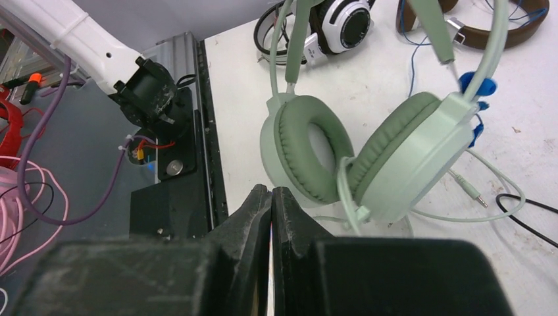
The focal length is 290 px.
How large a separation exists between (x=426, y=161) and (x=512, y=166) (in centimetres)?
28.7

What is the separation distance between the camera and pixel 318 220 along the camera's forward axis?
39.1cm

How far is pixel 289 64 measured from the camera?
0.880 ft

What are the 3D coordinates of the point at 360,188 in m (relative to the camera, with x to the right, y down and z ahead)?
(0.058, 0.022, 0.198)

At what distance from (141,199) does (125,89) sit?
18.5 cm

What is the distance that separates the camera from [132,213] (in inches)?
18.36

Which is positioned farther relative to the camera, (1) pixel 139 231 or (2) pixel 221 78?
(2) pixel 221 78

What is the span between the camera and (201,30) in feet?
2.268

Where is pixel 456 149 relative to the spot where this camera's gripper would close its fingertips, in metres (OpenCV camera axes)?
(0.118, -0.023, 0.032)

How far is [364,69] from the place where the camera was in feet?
1.643

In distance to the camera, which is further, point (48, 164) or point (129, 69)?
point (48, 164)

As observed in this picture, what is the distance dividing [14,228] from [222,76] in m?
0.465

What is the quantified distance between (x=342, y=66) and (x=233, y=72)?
21.6cm

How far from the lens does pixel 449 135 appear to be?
0.577ft

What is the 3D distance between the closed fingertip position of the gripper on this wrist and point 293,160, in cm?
7.7

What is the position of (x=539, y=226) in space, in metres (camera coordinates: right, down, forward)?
(0.303, 0.080, 0.325)

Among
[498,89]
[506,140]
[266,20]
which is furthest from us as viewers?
[266,20]

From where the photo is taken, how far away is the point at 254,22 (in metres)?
0.645

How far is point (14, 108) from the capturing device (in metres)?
0.626

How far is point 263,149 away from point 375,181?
0.094 meters

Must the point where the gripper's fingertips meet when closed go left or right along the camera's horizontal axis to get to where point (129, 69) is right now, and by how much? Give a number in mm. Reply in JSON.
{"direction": "left", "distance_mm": 200}

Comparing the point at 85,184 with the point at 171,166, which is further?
the point at 85,184

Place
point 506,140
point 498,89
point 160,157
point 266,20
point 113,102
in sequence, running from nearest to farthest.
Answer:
point 506,140
point 498,89
point 160,157
point 266,20
point 113,102

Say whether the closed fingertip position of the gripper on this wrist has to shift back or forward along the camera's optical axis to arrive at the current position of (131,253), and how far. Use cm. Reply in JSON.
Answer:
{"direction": "back", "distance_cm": 11.6}

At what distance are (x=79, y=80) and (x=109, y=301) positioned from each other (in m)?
0.825

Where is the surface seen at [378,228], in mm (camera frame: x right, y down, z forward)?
(131, 92, 367)

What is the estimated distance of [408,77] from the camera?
1.543 ft
